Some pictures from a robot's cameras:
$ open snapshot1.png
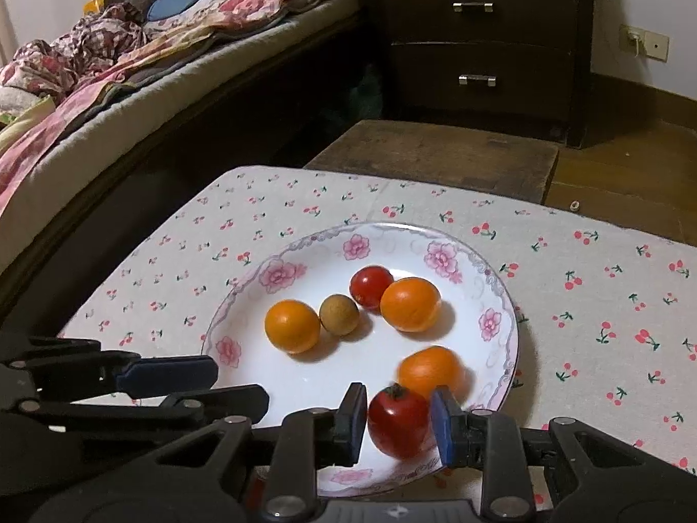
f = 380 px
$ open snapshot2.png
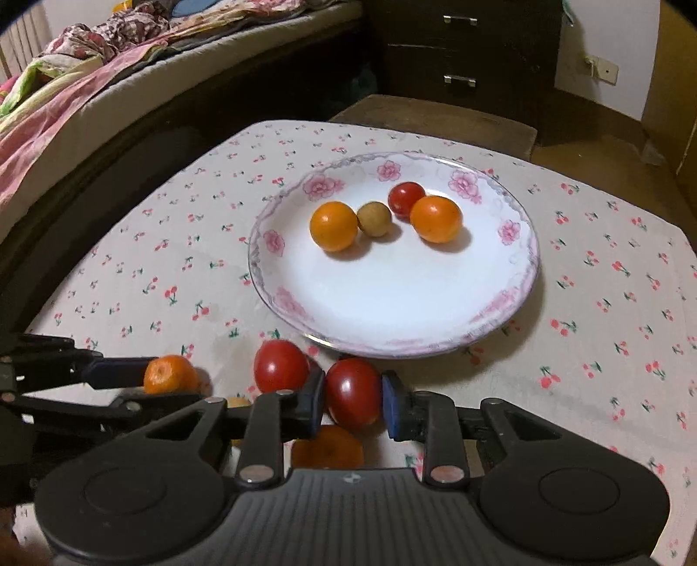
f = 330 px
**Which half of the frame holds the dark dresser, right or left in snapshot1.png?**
Right.

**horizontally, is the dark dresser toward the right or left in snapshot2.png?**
Right.

